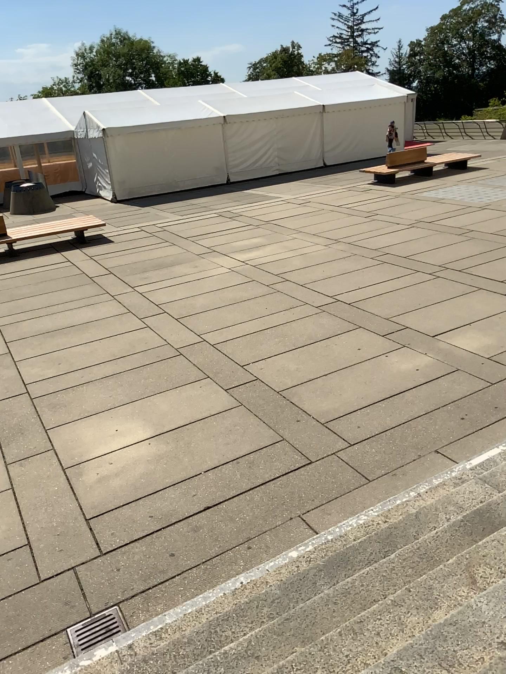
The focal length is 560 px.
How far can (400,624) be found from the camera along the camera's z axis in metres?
2.38

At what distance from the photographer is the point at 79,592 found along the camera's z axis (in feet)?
11.2

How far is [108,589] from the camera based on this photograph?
11.2 ft

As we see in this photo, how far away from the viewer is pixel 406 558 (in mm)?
2926

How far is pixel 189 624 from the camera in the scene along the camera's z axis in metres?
2.90

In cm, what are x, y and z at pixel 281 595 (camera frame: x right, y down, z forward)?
(16, 142, 298)

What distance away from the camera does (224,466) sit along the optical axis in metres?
4.52

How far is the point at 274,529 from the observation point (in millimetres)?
3824

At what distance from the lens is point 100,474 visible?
450 cm

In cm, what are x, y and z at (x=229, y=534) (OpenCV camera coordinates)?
(-15, 139, 380)

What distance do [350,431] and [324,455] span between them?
401mm

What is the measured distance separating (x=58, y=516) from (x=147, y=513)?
2.16 ft

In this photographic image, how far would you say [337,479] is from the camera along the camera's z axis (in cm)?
429

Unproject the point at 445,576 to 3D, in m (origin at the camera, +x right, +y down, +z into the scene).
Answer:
(0.91, 1.16, 2.62)

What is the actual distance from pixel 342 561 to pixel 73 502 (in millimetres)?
2107
